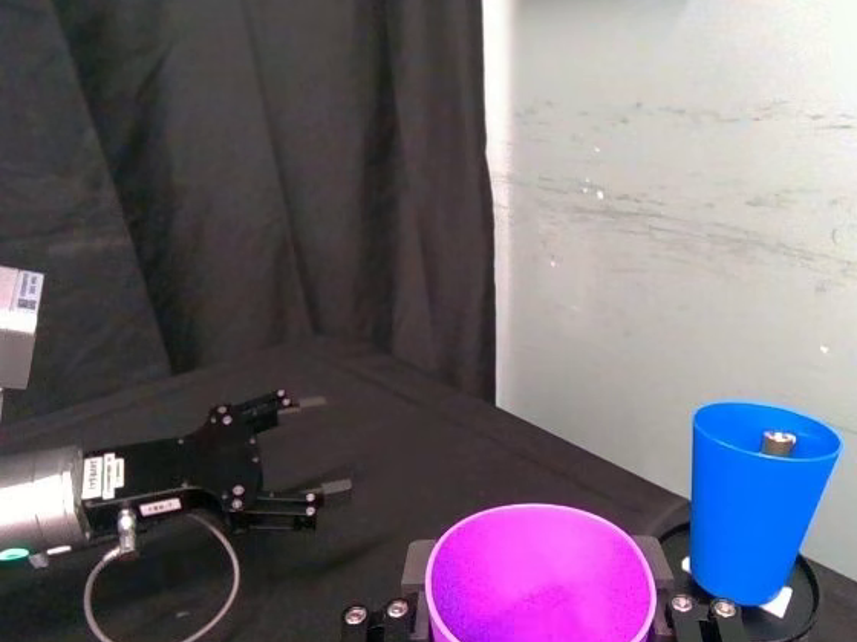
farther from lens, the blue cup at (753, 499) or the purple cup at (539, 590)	The blue cup
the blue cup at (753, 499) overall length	97 mm
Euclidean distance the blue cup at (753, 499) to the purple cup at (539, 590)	134 mm
